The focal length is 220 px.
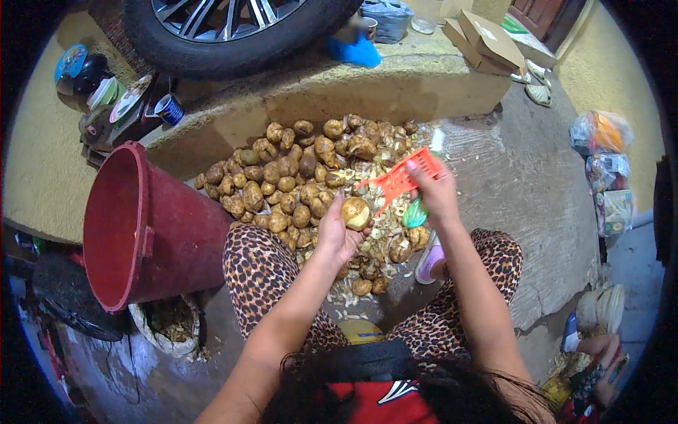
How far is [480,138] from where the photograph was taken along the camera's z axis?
0.78 metres

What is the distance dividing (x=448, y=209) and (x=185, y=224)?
580 millimetres

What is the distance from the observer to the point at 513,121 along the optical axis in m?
0.75

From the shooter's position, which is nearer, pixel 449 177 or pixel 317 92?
pixel 449 177

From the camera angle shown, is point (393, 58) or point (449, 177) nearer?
point (449, 177)

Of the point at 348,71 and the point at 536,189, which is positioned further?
the point at 536,189

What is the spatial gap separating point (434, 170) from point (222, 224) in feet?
2.14

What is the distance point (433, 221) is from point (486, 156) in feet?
2.41

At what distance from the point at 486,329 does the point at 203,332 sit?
986mm

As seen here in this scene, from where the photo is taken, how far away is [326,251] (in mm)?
322

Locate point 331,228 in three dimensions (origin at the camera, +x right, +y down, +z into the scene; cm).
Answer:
(-1.0, 2.7, 33.3)

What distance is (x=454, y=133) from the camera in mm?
814

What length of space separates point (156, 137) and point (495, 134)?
55.04 inches

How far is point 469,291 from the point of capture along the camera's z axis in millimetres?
262

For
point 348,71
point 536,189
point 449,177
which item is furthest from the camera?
point 536,189

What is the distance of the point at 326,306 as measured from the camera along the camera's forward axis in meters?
0.74

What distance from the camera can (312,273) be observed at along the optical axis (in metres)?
0.31

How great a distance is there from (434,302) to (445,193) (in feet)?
0.75

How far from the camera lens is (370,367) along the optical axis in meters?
0.28

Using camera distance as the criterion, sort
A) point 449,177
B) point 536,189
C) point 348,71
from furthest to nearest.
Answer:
point 536,189 → point 348,71 → point 449,177

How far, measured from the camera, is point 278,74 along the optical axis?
0.55 metres

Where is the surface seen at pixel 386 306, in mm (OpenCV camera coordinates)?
(179, 349, 732)

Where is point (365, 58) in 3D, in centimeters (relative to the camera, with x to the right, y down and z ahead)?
(8.6, -46.3, 54.4)
